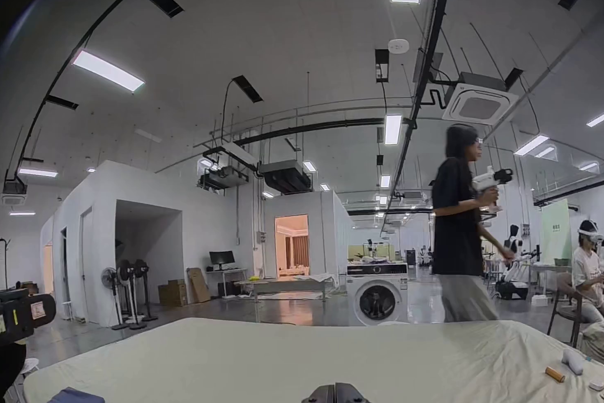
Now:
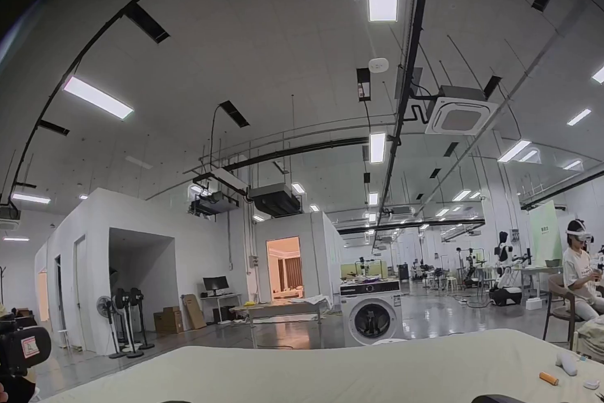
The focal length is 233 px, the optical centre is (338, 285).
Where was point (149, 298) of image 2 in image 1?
[154, 270]
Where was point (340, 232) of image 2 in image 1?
[350, 213]
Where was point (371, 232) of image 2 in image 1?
[381, 215]
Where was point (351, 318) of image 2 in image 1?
[356, 298]
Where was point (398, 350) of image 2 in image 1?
[401, 334]
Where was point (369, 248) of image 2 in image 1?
[378, 231]
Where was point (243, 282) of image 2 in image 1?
[249, 257]
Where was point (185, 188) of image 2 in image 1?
[195, 161]
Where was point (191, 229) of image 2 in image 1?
[200, 203]
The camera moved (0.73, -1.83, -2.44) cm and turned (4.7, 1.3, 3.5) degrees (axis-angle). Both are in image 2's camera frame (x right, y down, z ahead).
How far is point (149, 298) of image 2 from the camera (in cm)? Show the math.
Same point in image 1: (154, 270)
Lens distortion: too large to triangulate
Depth ≈ 494.0 cm
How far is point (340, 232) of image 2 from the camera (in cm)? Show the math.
Same point in image 1: (350, 213)
Lens distortion: small
Corrected for the turn = (350, 213) rotated by (-4.7, -1.3, -3.5) degrees = (341, 233)
Shift in x = 341 − 340 = 1 px, too small to triangulate
Depth ≈ 882.6 cm
